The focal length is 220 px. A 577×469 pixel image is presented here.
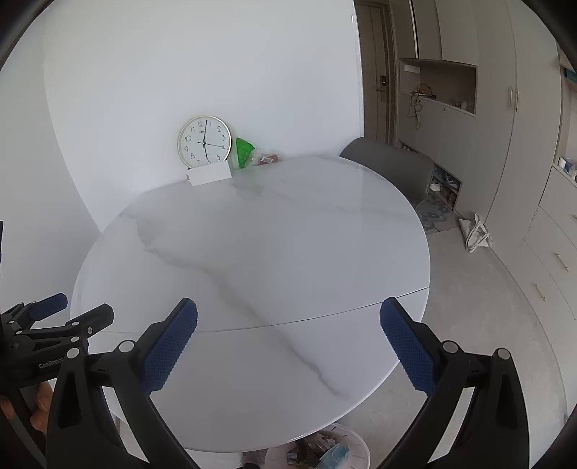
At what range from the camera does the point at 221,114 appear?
30.59 inches

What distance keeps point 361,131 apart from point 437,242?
1055 mm

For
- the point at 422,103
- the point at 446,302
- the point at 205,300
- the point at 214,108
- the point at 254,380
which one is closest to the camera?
the point at 254,380

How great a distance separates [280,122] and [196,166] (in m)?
0.40

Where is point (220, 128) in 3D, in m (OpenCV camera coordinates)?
(-0.275, -0.441, 0.790)

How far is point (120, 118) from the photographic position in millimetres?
659

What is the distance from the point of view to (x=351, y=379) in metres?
0.30

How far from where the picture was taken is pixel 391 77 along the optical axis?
1.80 m

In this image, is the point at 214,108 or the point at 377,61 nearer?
the point at 214,108

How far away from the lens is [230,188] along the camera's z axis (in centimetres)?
80.7

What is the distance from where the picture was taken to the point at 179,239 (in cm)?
61.1

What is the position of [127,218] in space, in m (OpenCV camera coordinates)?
(-0.682, -0.084, 0.762)

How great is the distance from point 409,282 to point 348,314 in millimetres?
156

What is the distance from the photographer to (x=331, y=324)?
0.38m

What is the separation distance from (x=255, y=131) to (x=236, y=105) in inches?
5.71

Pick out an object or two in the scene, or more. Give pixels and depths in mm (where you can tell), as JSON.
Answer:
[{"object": "bin", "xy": [355, 449]}, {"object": "green wrapper", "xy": [244, 151], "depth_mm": 863}, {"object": "clear packet", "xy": [267, 158]}, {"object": "clock", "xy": [204, 142], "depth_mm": 809}, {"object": "table", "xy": [288, 252], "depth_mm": 525}, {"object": "grey chair", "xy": [389, 169], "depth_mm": 784}]

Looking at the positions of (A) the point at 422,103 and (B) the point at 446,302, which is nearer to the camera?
(B) the point at 446,302

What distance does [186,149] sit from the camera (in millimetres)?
815
